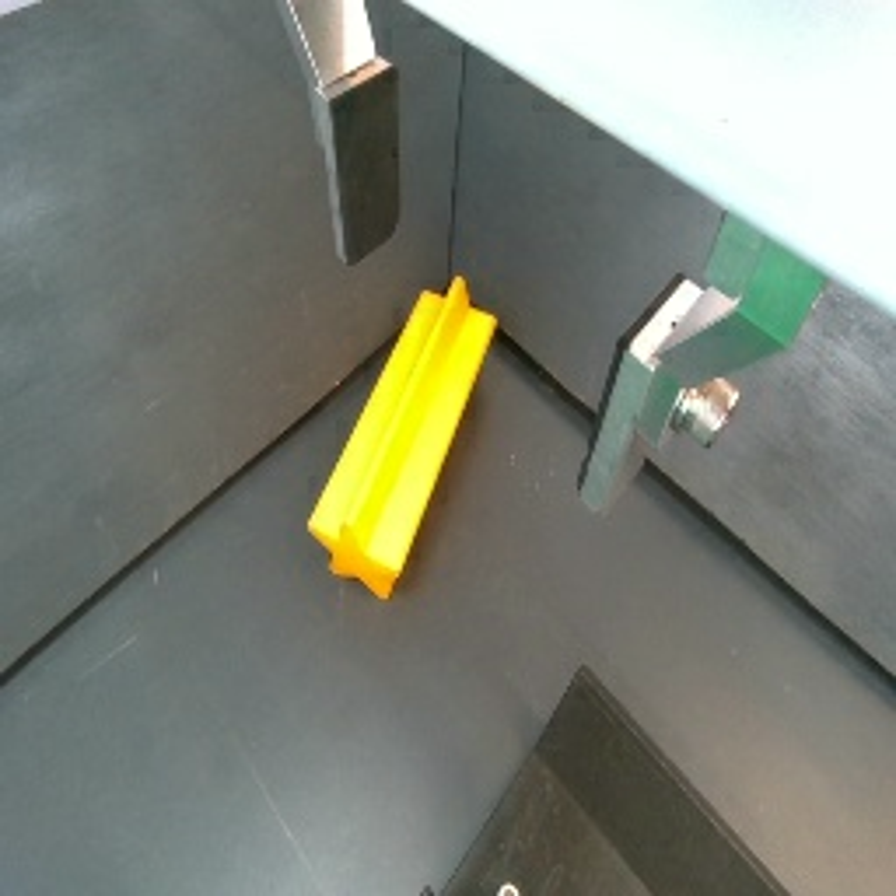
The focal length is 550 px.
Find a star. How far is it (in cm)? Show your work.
Location: (397, 446)
Edge pixels: (363, 414), (450, 449)
Span in pixels = √((450 − 363)² + (449 − 414)²) = 94 px
Real span ≈ 5.4 cm
Depth = focal length × real span ÷ span in pixels = 550 × 5.4 ÷ 94 = 31.6 cm
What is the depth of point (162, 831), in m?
0.252
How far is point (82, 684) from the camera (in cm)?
28.3
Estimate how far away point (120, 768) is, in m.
0.264
